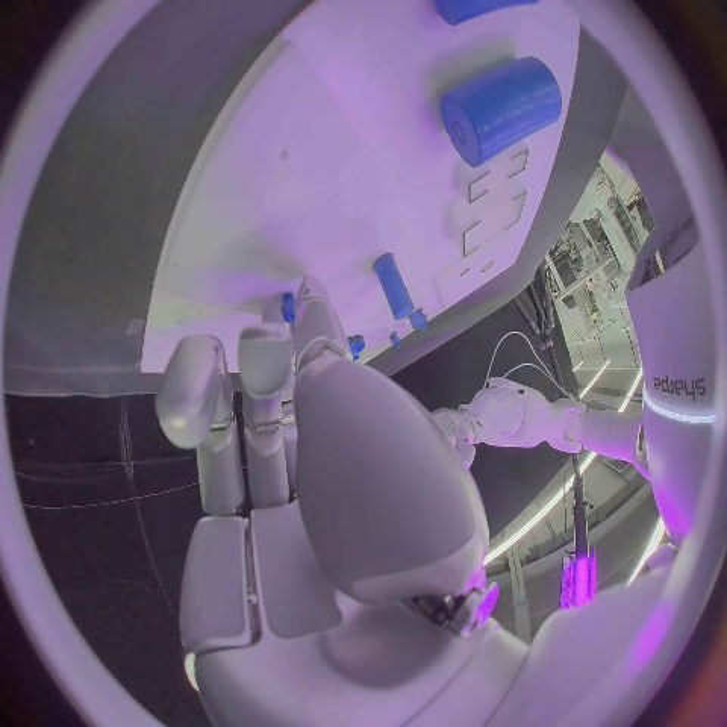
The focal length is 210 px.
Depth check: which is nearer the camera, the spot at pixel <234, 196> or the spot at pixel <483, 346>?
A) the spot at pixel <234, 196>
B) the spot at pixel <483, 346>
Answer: A
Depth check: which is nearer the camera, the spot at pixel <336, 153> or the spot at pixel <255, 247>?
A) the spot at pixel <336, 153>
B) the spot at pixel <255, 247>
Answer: A
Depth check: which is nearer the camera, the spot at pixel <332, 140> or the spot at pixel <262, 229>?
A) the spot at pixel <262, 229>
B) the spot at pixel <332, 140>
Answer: B
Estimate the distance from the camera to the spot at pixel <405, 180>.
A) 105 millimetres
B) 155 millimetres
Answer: A
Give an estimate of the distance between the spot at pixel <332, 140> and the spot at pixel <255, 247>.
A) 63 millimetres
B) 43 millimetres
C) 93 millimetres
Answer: A
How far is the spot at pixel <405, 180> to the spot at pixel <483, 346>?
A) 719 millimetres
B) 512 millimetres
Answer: A
